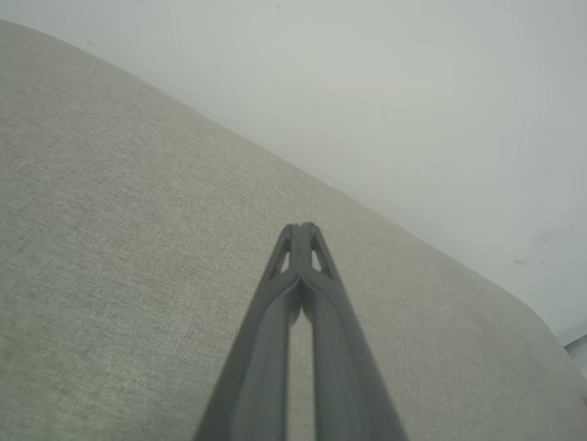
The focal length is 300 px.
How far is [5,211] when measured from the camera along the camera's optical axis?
0.612 feet

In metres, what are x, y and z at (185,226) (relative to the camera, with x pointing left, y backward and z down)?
(0.086, -0.248, 0.005)

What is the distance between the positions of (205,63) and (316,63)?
0.20 m

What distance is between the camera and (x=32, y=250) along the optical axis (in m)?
0.18

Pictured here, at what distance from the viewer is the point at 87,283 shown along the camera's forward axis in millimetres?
183

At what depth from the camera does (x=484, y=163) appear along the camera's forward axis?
2.054ft

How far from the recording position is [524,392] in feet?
1.09

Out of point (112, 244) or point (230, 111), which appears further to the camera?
point (230, 111)

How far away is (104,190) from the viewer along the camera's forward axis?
23.3 cm

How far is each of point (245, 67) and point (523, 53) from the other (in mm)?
512

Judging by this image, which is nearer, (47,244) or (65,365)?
(65,365)

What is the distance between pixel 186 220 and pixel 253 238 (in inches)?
2.35

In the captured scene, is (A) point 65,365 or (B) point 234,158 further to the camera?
(B) point 234,158

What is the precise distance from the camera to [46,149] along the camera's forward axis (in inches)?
9.15

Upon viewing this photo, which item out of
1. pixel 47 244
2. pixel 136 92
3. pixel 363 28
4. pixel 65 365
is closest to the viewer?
pixel 65 365

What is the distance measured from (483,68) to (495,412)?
552mm

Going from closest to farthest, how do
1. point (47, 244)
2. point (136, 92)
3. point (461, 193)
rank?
1. point (47, 244)
2. point (136, 92)
3. point (461, 193)

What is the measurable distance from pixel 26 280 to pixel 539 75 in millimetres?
768

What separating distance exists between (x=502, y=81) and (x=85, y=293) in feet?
2.28

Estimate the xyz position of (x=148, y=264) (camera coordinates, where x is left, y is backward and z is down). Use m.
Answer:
(0.097, -0.210, 0.030)

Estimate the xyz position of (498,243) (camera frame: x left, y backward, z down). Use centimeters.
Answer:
(-53.4, -74.6, 6.0)

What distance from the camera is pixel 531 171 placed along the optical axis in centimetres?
62.9

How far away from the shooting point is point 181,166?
301 millimetres
